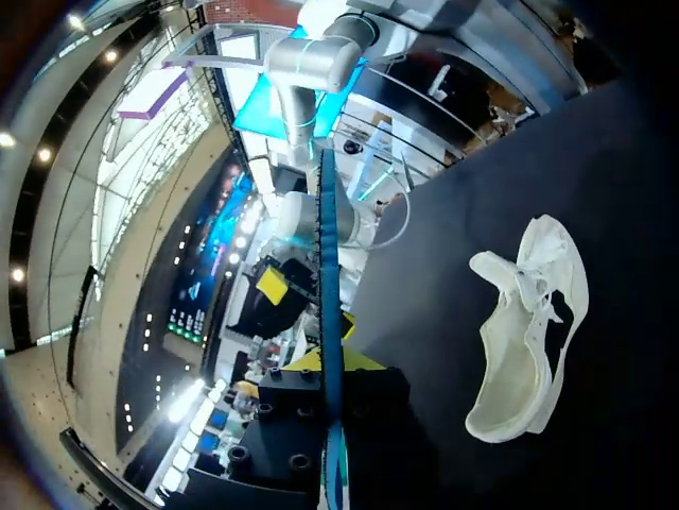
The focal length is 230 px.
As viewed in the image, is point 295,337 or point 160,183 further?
point 160,183

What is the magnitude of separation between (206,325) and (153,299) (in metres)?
1.852

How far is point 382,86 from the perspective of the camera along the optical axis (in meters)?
1.469

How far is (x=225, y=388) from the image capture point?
5402 millimetres

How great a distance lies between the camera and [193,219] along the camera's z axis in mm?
5625

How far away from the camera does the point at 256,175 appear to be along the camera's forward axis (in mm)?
5430

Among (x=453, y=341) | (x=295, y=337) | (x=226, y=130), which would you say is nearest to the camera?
(x=453, y=341)

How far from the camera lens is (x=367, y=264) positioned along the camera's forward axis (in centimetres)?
103.9

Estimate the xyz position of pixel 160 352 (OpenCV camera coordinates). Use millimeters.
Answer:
(-5769, 2996, 5189)

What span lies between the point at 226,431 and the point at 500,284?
6.713 m

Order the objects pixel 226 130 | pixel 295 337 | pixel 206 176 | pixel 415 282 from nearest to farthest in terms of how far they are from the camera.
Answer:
pixel 415 282 → pixel 295 337 → pixel 226 130 → pixel 206 176

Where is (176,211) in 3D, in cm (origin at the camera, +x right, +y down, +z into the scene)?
(-430.6, -129.9, 480.2)

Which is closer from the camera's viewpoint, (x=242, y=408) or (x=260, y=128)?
(x=260, y=128)

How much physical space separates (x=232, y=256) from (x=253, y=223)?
1.121 meters

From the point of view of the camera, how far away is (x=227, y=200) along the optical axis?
588.6cm

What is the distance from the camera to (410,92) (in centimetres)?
148.8

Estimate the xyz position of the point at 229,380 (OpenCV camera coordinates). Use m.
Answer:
(-3.300, 3.692, 5.607)

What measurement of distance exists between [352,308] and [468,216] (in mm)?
678

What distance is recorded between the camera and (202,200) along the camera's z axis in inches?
223.03

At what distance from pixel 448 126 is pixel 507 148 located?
1.735 metres

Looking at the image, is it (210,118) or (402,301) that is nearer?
(402,301)

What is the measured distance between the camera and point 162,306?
16.860 ft

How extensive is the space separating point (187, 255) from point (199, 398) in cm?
457.1
